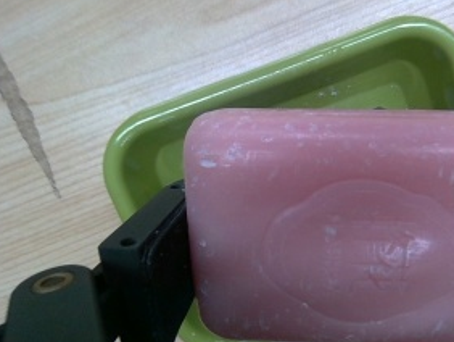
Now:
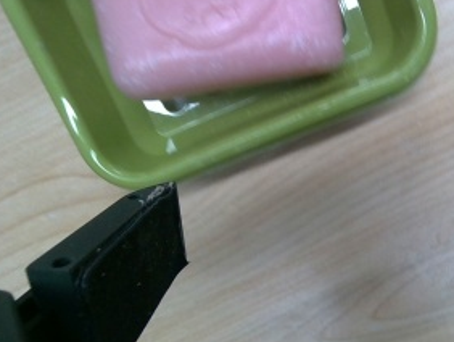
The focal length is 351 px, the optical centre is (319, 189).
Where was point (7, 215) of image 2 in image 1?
hidden
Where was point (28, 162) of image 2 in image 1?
hidden
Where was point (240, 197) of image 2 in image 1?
hidden
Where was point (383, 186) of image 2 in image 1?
hidden
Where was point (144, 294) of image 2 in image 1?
on the gripper
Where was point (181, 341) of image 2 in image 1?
out of view
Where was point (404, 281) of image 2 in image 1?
out of view
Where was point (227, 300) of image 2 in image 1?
out of view
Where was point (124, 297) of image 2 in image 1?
on the gripper
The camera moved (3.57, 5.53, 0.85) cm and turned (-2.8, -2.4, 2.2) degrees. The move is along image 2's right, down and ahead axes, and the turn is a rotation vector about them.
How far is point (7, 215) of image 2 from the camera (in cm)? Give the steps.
Match in image 1: hidden, so can't triangulate
Depth ≈ 16.6 cm
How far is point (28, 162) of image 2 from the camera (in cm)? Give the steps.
Match in image 1: hidden, so can't triangulate
Depth ≈ 15.9 cm
